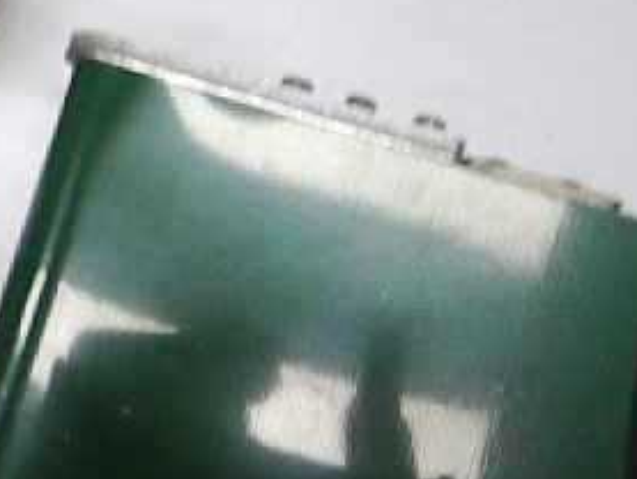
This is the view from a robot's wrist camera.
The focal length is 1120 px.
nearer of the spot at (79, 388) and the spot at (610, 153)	the spot at (79, 388)
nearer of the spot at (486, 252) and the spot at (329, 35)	the spot at (486, 252)
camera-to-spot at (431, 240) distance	0.22 meters
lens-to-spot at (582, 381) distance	0.22 meters
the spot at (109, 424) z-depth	0.21 meters
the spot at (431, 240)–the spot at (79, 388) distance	0.07 meters
